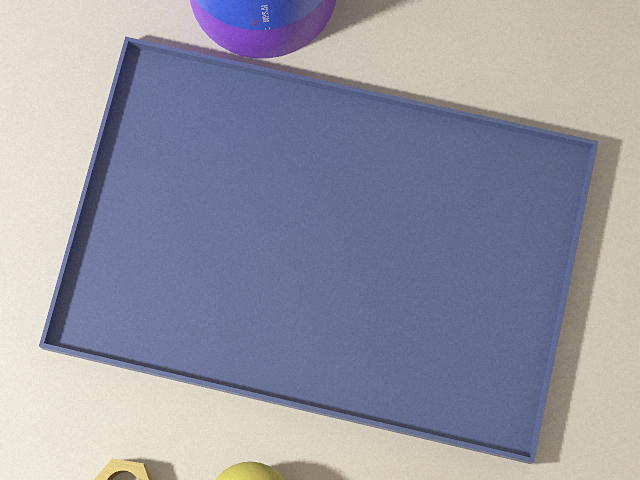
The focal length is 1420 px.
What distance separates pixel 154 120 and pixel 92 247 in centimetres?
7.1

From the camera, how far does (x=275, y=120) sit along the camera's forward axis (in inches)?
27.95

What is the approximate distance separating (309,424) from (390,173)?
0.129 meters

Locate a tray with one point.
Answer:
[324,249]

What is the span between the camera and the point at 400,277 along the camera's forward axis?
692 mm

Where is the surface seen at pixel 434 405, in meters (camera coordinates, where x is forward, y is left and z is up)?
(0.679, -0.055, -0.079)

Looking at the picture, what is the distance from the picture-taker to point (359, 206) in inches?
27.56

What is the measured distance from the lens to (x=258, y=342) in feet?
2.250

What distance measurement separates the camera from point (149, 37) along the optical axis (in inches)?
28.47

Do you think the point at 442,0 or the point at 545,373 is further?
the point at 442,0

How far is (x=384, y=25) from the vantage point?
724 millimetres

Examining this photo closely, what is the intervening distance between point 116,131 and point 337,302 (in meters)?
0.140

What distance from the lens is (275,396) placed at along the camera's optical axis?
680mm

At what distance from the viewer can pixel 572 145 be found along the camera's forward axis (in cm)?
70.6

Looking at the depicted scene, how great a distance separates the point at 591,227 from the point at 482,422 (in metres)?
0.111

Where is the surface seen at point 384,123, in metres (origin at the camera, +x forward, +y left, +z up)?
(0.709, -0.032, 0.058)
